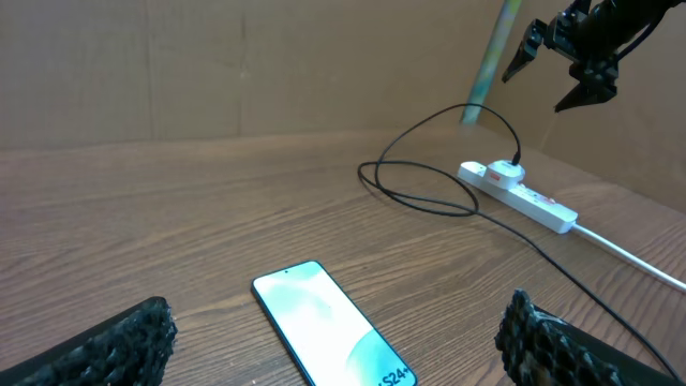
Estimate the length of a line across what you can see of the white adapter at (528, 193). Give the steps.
True size ≈ 19.8 cm
Opposite edges: (472, 162), (575, 219)
Size in the image = √((575 - 472)² + (219 - 162)²) = 118 px
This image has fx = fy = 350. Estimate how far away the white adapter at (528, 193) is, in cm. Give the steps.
Depth = focal length · true size / size in the image = 350 · 19.8 / 118 = 58.7 cm
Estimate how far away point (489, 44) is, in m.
0.94
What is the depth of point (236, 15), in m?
0.56
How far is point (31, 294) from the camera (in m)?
0.28
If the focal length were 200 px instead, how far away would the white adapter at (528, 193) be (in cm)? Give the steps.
Depth = focal length · true size / size in the image = 200 · 19.8 / 118 = 33.6 cm
